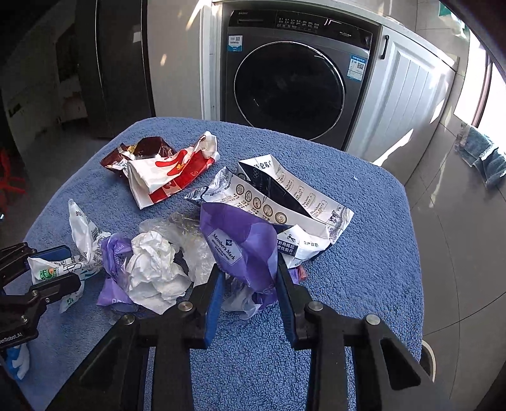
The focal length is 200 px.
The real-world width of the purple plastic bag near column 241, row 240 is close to 1.4 inches.
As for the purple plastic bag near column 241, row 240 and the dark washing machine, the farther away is the dark washing machine.
